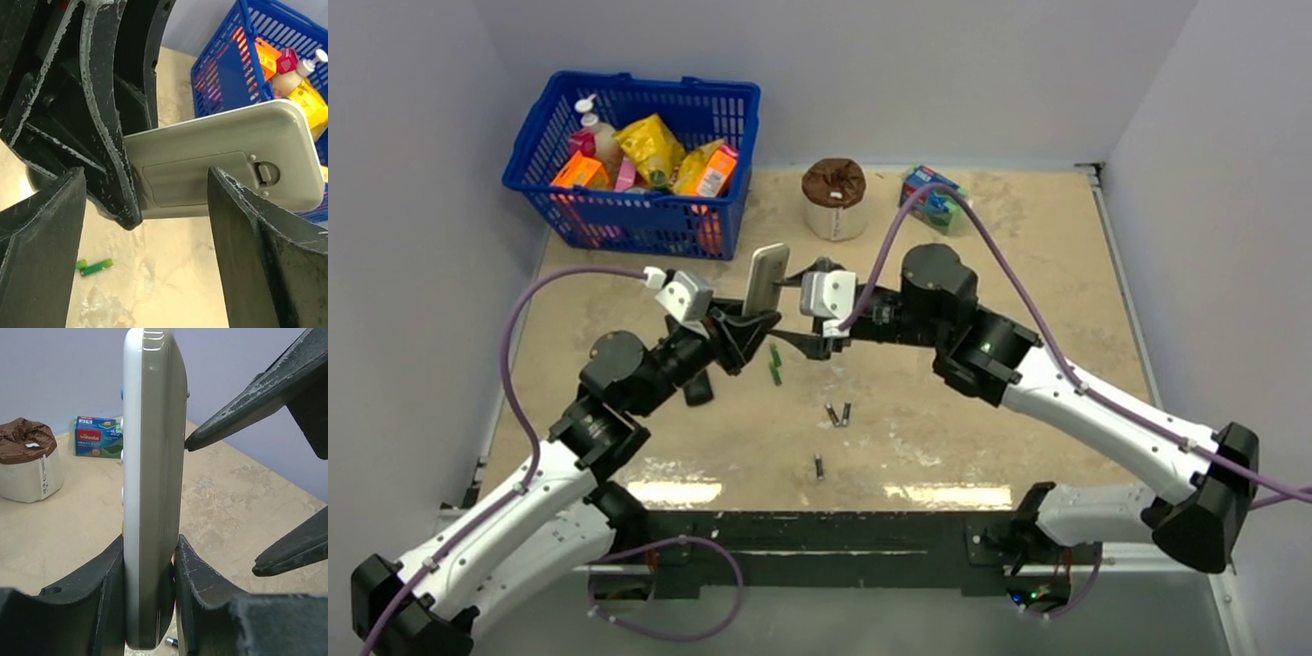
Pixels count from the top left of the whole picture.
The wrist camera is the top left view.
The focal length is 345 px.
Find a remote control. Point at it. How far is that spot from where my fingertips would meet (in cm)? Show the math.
Where the fingertips would meet: pixel (145, 173), depth ≈ 14.9 cm
Remote control: pixel (229, 148), depth ≈ 14.4 cm
Forward = object depth − fingertip depth = 14.4 − 14.9 = -0.5 cm
Right of the fingertips ≈ 3.5 cm
Down from the fingertips ≈ -1.1 cm
Straight-line distance = √(forward² + right² + down²) = √((-0.5)² + 3.5² + (-1.1)²) = 3.7 cm
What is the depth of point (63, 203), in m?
0.109
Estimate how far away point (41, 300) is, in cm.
8.8
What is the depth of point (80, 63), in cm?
13.8
